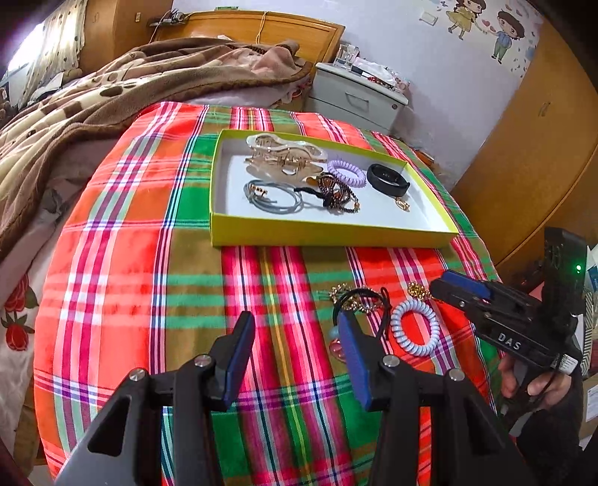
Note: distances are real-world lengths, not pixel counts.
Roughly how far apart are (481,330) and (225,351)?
0.17 meters

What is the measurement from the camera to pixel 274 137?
22.7 cm

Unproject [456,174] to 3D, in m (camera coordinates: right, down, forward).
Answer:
(1.050, -0.542, 1.160)

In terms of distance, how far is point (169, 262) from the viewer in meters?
0.15

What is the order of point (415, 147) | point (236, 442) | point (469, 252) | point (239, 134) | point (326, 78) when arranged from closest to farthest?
point (236, 442) → point (239, 134) → point (469, 252) → point (326, 78) → point (415, 147)

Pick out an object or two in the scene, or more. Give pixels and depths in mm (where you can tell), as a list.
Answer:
- wooden wardrobe [542,131]
- grey cord bracelet [273,196]
- brown blanket [112,86]
- pale blue coil tie [415,329]
- yellow-green tray [329,234]: 184 mm

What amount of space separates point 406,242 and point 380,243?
0.04 metres

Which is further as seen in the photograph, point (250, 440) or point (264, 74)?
point (264, 74)

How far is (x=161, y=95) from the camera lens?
1.140ft

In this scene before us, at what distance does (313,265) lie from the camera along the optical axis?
0.19 meters

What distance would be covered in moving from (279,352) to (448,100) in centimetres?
151.6

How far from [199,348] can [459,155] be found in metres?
1.60

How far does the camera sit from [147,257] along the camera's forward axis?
14.9 cm

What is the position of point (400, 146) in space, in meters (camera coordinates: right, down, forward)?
(0.237, -0.250, 0.440)

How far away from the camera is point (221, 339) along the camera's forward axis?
9.3 cm

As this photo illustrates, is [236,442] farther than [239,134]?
No

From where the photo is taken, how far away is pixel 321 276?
0.609 feet

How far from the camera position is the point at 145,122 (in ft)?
0.85
